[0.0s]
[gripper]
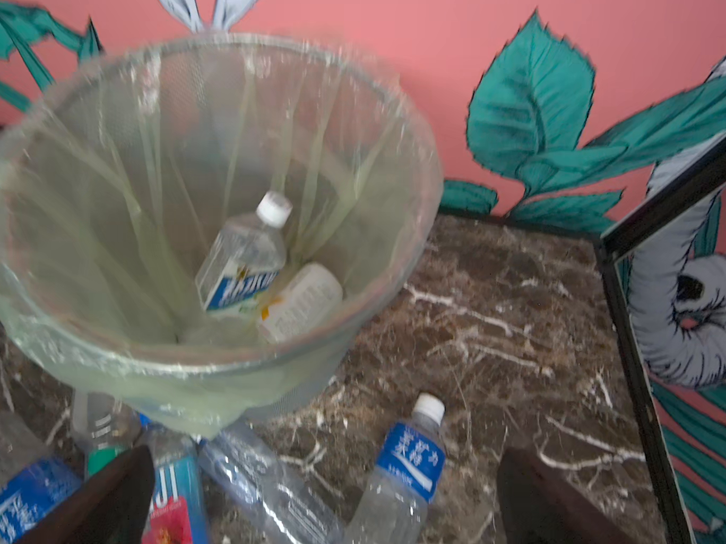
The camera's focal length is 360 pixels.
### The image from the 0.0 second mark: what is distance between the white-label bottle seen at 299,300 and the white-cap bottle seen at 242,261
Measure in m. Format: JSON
{"result_m": 0.068}

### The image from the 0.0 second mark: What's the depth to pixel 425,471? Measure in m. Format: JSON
{"result_m": 0.359}

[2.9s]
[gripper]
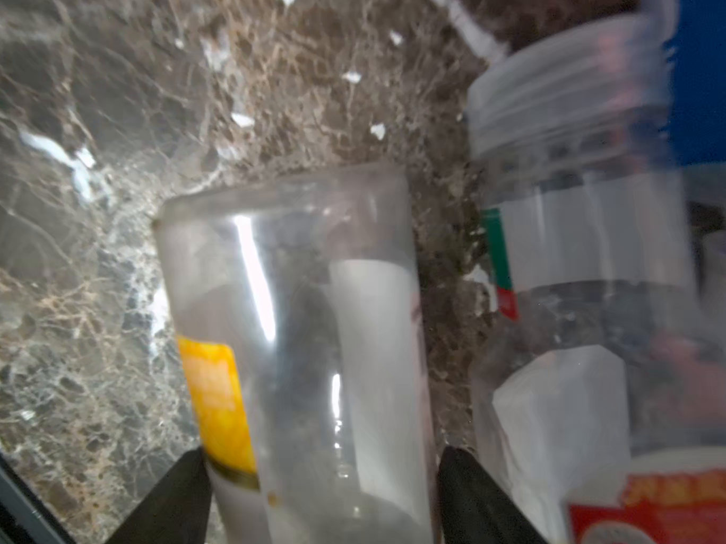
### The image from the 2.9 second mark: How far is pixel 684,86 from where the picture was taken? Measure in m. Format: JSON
{"result_m": 0.084}

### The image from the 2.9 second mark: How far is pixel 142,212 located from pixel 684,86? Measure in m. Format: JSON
{"result_m": 0.141}

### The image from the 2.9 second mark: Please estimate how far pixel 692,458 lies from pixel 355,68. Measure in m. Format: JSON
{"result_m": 0.113}

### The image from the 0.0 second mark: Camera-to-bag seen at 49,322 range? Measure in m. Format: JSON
{"result_m": 0.150}

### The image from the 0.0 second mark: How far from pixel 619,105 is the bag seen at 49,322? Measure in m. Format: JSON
{"result_m": 0.603}

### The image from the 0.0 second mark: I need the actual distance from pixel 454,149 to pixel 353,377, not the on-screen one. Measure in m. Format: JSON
{"result_m": 0.344}

